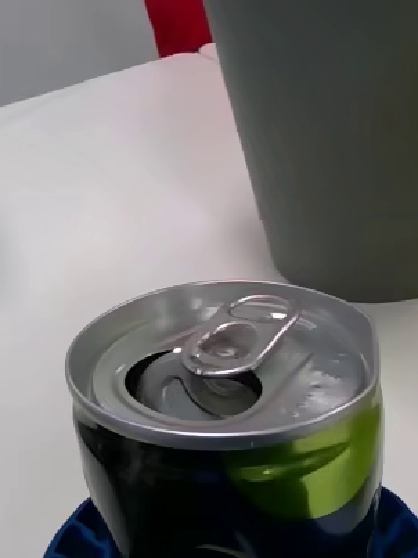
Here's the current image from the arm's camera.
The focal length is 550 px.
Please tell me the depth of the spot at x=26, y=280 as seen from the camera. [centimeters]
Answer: Close to 44 centimeters.
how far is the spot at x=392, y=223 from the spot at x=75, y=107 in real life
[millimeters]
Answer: My estimate is 578 millimeters.
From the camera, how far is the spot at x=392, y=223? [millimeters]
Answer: Estimated at 306 millimeters.
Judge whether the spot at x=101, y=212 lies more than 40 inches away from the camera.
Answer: nope
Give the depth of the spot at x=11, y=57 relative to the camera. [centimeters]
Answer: Roughly 138 centimeters.
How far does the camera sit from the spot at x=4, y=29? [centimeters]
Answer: Roughly 134 centimeters from the viewpoint.
